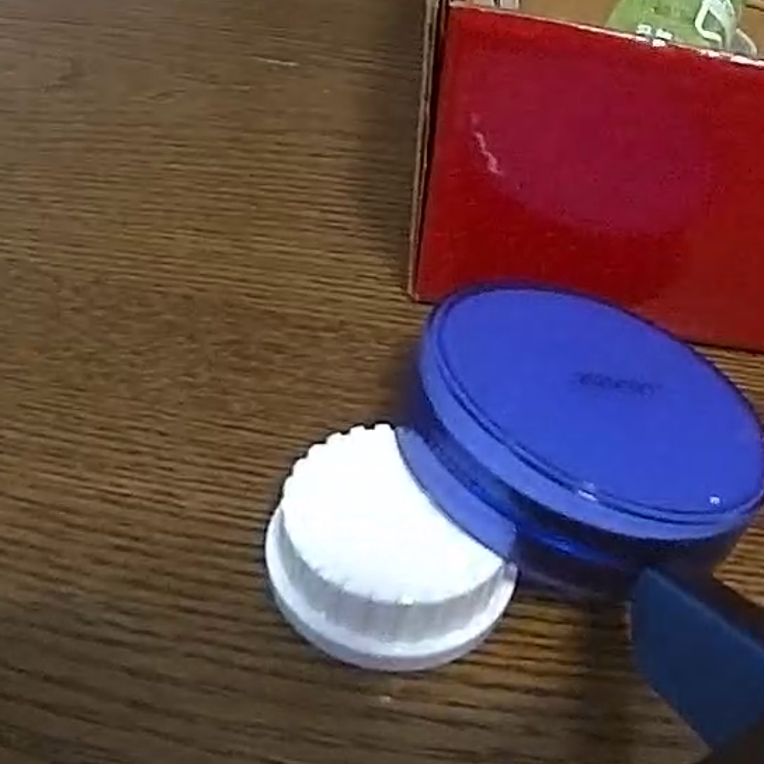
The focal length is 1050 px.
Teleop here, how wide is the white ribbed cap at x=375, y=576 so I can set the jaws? ~39 millimetres.
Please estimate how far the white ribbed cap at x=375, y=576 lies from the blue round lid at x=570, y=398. ~45 millimetres.
